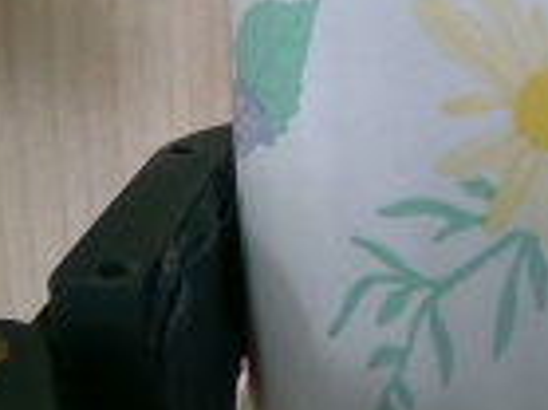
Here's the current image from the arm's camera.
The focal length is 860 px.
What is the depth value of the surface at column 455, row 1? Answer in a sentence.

Looking through the camera, the surface at column 455, row 1 is about 0.053 meters away.

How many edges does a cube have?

Twelve edges

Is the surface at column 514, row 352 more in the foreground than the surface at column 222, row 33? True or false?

true

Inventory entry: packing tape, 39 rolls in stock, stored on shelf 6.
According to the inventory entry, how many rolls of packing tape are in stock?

There are 39 rolls of packing tape in stock.

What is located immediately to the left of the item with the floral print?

A black gripper part

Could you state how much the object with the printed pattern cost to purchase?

The purchase price cannot be determined from the photo.

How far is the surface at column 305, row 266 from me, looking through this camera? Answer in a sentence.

In camera coordinates, the surface at column 305, row 266 has a depth of 0.065 meters.

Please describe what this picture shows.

The picture shows a close view of a white object printed with flowers and leaves, beside a black gripper part, with a pale wood-grained surface behind them.

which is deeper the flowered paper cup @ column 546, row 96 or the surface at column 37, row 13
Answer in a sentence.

Of the two, the flowered paper cup @ column 546, row 96 and the surface at column 37, row 13, the farther is the surface at column 37, row 13.

